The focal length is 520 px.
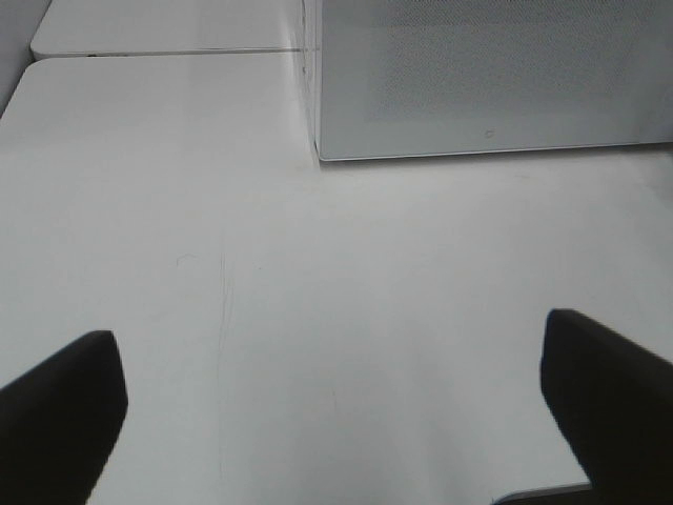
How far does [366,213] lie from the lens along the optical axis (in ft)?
1.679

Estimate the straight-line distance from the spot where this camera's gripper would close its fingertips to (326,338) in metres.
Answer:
0.303

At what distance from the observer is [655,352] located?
419mm

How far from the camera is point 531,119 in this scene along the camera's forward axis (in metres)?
0.534

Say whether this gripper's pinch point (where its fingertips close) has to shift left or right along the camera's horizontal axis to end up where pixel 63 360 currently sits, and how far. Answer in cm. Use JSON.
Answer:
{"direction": "left", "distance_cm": 5.2}

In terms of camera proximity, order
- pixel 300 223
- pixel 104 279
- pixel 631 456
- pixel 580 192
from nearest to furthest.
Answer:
pixel 631 456 < pixel 104 279 < pixel 300 223 < pixel 580 192

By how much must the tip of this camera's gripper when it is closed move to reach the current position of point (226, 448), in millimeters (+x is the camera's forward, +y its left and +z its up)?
(238, 74, -118)

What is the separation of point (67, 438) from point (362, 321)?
0.342 metres

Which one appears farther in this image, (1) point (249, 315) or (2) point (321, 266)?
(2) point (321, 266)

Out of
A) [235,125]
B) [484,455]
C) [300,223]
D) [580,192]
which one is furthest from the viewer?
[235,125]

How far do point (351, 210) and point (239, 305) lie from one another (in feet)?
0.489

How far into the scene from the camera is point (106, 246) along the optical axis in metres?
0.474

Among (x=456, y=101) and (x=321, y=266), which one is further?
(x=456, y=101)

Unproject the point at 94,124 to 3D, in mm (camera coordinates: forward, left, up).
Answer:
(591, 272, 119)

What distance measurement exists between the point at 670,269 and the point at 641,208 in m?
0.077

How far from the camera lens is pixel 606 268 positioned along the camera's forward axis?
47.5 cm

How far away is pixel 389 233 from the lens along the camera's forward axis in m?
0.496

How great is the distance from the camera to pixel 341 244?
0.484 metres

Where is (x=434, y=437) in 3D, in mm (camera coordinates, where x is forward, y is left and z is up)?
(368, -71, -146)

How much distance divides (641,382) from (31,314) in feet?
1.485

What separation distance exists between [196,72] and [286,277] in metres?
0.351

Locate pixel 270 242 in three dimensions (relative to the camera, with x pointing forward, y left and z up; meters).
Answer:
(0.484, 0.060, -0.012)

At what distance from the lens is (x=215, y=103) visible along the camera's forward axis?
62.6 centimetres

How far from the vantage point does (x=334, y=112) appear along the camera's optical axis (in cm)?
49.0

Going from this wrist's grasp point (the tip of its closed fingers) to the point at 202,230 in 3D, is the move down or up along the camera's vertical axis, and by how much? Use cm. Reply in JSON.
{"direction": "up", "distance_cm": 3.0}

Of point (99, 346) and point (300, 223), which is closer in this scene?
point (99, 346)
